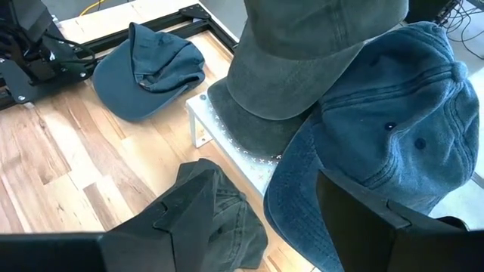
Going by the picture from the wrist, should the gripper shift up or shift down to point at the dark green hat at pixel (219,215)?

down

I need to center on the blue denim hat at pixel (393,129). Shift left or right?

right

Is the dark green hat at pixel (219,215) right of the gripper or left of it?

left

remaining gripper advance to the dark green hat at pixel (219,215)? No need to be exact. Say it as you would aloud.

two hundred six millimetres

